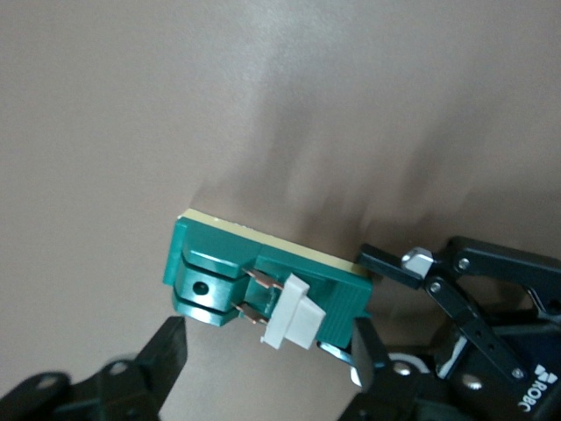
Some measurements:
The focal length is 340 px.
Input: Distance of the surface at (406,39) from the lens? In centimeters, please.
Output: 17 cm
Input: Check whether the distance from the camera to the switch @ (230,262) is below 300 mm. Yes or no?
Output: yes
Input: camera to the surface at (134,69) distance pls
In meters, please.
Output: 0.19 m
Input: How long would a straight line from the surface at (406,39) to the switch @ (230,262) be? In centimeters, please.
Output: 15 cm
